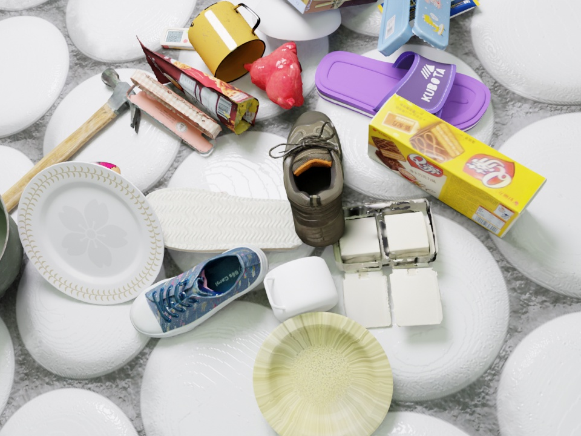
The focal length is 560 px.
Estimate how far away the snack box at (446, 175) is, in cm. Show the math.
Edge pixels: (370, 121), (524, 209)
True size parallel to the image plane ≈ 25.0 cm
Size in pixels = √((524 − 370)² + (209 − 121)²) = 177 px
Depth = focal length × true size / size in pixels = 560 × 25.0 / 177 = 79.1 cm
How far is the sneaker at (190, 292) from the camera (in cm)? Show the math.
Edge pixels: (133, 325), (267, 264)
True size parallel to the image plane ≈ 21.6 cm
Size in pixels = √((267 − 133)² + (325 − 264)²) = 147 px
Depth = focal length × true size / size in pixels = 560 × 21.6 / 147 = 82.3 cm
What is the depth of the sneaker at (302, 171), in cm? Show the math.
Edge pixels: (297, 119), (337, 241)
True size parallel to the image plane ≈ 18.6 cm
Size in pixels = √((337 − 297)² + (241 − 119)²) = 128 px
Depth = focal length × true size / size in pixels = 560 × 18.6 / 128 = 81.4 cm
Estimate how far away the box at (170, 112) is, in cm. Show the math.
Edge pixels: (131, 76), (214, 139)
True size parallel to the image plane ≈ 17.6 cm
Size in pixels = √((214 − 131)² + (139 − 76)²) = 104 px
Depth = focal length × true size / size in pixels = 560 × 17.6 / 104 = 94.8 cm
